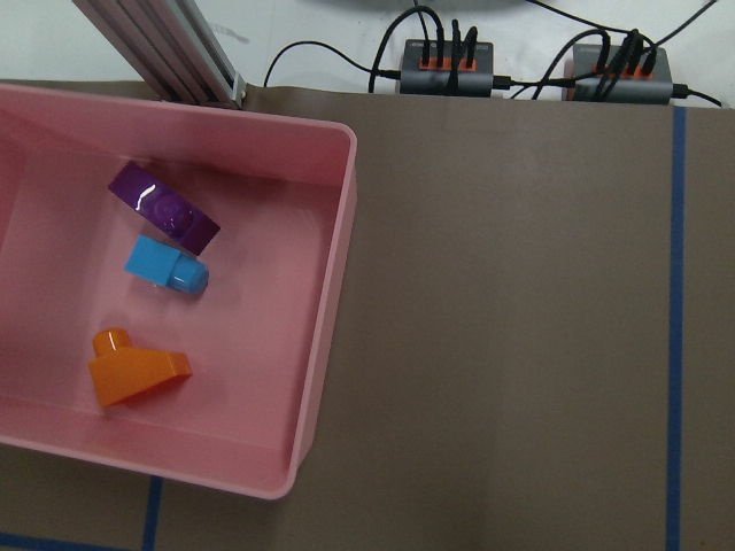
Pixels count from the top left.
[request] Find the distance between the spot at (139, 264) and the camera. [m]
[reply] Approx. 0.418 m.
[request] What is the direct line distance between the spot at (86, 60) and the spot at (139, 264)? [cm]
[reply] Approx. 34.8 cm.
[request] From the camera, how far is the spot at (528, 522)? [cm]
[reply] Approx. 39.6 cm.
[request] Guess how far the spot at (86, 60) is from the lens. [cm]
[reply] Approx. 61.8 cm.
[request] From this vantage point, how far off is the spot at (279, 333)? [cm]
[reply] Approx. 43.1 cm.
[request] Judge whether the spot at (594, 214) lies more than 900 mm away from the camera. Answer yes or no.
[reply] No.
